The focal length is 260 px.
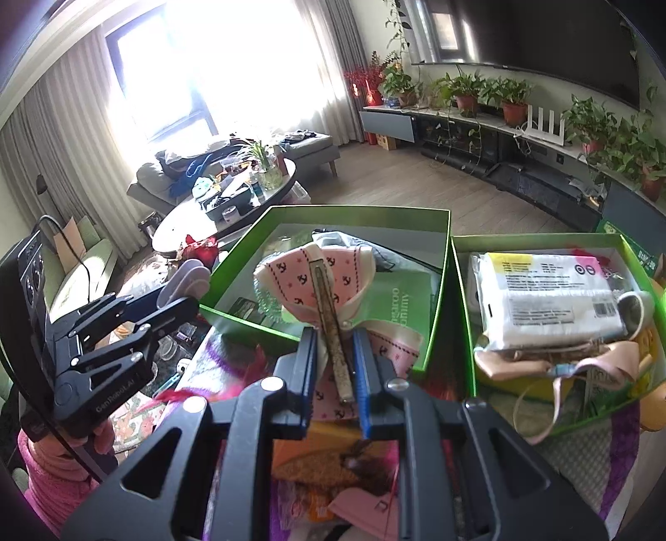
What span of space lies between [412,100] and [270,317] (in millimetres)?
2037

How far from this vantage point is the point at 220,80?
1.653 m

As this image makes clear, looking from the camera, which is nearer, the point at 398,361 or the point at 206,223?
the point at 398,361

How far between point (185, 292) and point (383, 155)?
2200 mm

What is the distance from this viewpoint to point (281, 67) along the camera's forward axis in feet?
5.901

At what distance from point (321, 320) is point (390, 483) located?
0.139 metres

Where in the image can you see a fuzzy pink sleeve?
(54, 478)

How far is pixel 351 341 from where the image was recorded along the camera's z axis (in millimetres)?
112

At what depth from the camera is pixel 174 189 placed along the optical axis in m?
1.301

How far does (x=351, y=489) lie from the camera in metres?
0.136

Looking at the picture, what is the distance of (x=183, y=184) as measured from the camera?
4.253 ft

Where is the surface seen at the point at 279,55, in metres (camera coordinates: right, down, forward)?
(-0.513, -2.024, 1.718)

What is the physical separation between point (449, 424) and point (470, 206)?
1.435 metres

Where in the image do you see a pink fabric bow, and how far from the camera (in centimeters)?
[316,279], 12.1 centimeters

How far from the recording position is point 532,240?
21.9 centimetres

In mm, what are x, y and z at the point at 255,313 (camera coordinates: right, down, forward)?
(-97, 52, 301)

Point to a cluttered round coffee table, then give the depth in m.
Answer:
(182, 225), 0.979 m

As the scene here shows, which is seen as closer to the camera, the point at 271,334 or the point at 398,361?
the point at 398,361

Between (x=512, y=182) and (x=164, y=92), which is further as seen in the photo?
(x=164, y=92)

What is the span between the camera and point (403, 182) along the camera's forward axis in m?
1.592
